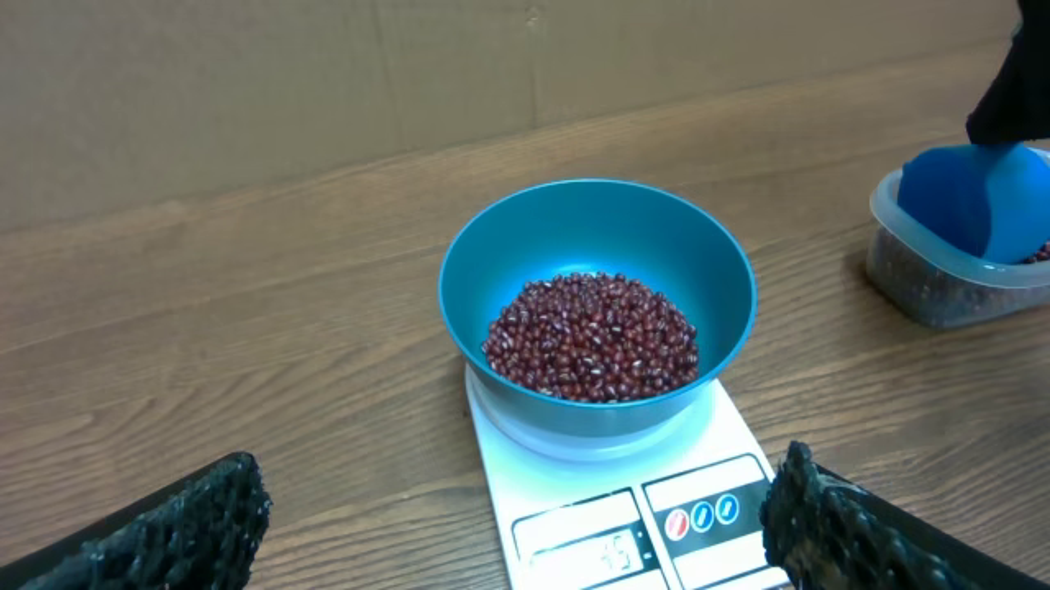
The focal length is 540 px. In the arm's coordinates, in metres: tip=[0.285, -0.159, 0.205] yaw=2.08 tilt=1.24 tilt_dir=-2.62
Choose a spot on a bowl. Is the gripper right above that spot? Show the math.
Bowl: pixel (588, 223)
Where the gripper would land: below the picture
Offset right in the picture: about 0.037 m
Offset up in the picture: about 0.244 m
Picture right, in the arm's axes = (cos(yaw), sin(yaw)) = (cos(2.08), sin(2.08)) = (-0.487, 0.873)
Picture up, in the arm's axes = (-sin(yaw), cos(yaw)) = (-0.873, -0.487)
Move = offset right * picture right + offset up * picture up = 0.037 * (-0.487, 0.873) + 0.244 * (-0.873, -0.487) = (-0.231, -0.087) m
Target = tip + move = (0.285, -0.159) + (-0.231, -0.087) = (0.054, -0.246) m
Length of the move = sqrt((-0.231)^2 + (-0.087)^2) = 0.247 m
Lined up (within 0.02 m)? 0.247 >= 0.02, so no
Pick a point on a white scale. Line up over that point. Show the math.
White scale: pixel (625, 508)
Where the gripper would land: below the picture
Offset right in the picture: about 0.048 m
Offset up in the picture: about 0.076 m
Picture right, in the arm's axes = (cos(yaw), sin(yaw)) = (cos(2.08), sin(2.08)) = (-0.487, 0.873)
Picture up, in the arm's axes = (-sin(yaw), cos(yaw)) = (-0.873, -0.487)
Move = offset right * picture right + offset up * picture up = 0.048 * (-0.487, 0.873) + 0.076 * (-0.873, -0.487) = (-0.090, 0.005) m
Target = tip + move = (0.285, -0.159) + (-0.090, 0.005) = (0.195, -0.154) m
Length of the move = sqrt((-0.090)^2 + 0.005^2) = 0.090 m
Lined up before the move (within 0.02 m)? 0.090 >= 0.02, so no
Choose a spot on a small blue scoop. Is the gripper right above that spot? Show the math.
Small blue scoop: pixel (975, 187)
Where the gripper would land: below the picture
Offset right in the picture: about 0.266 m
Offset up in the picture: about 0.228 m
Picture right, in the arm's axes = (cos(yaw), sin(yaw)) = (cos(2.08), sin(2.08)) = (-0.487, 0.873)
Picture up, in the arm's axes = (-sin(yaw), cos(yaw)) = (-0.873, -0.487)
Move = offset right * picture right + offset up * picture up = 0.266 * (-0.487, 0.873) + 0.228 * (-0.873, -0.487) = (-0.329, 0.121) m
Target = tip + move = (0.285, -0.159) + (-0.329, 0.121) = (-0.044, -0.038) m
Length of the move = sqrt((-0.329)^2 + 0.121^2) = 0.351 m
Lined up (within 0.02 m)? 0.351 >= 0.02, so no
